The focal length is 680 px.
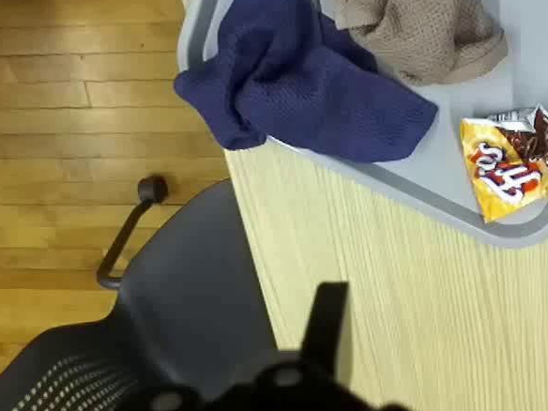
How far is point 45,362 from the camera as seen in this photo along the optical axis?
1108 mm

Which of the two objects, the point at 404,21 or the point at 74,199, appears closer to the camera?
the point at 404,21

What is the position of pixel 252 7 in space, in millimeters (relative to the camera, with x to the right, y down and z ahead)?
(-17, -178, 636)

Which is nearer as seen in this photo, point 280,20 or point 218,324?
point 280,20

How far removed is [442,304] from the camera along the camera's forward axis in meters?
0.746

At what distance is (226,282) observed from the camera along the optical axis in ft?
3.860

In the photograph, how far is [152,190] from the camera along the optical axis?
5.373 ft

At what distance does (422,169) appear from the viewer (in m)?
0.683

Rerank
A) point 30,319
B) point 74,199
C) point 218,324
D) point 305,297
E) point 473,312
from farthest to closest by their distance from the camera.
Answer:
point 30,319, point 74,199, point 218,324, point 305,297, point 473,312

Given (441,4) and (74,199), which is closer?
(441,4)

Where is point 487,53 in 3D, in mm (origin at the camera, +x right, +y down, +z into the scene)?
(184, -133, 577)

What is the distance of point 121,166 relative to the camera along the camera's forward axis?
66.35 inches

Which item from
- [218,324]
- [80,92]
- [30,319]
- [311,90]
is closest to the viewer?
[311,90]

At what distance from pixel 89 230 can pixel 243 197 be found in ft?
3.628

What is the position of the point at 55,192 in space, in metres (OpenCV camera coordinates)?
(-0.507, -0.028, 1.769)

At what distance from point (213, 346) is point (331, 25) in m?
0.731

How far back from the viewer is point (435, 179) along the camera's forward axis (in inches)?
26.92

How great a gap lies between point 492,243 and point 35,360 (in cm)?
73.2

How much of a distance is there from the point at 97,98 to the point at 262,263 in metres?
0.964

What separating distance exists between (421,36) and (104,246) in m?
1.370

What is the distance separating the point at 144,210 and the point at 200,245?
0.471m

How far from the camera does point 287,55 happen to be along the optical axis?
0.645 m

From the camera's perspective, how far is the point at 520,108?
62.9cm
